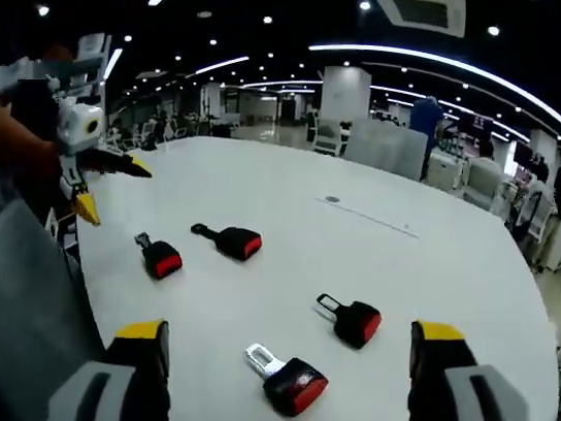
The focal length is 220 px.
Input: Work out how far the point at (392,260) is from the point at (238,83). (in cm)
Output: They're about 723.6 cm apart.
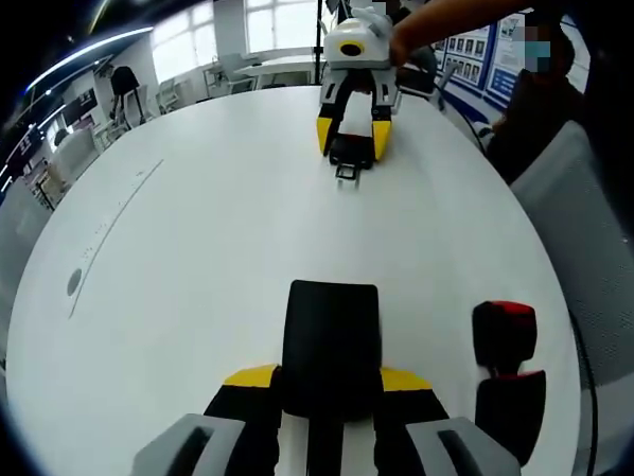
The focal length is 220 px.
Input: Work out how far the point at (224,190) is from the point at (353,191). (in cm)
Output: They're about 14.1 cm apart.
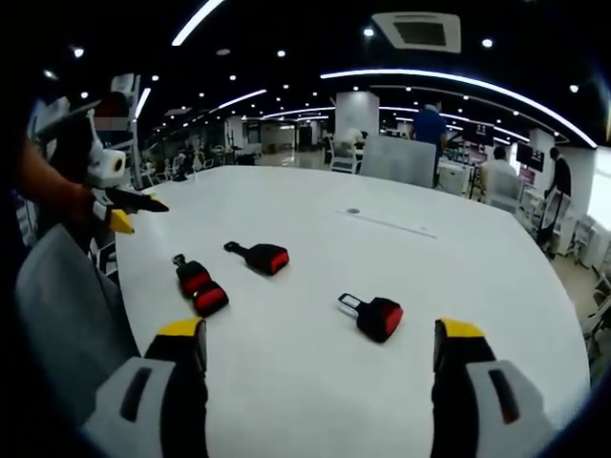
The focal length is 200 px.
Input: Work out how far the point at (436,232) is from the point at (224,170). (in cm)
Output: They're about 154.7 cm apart.
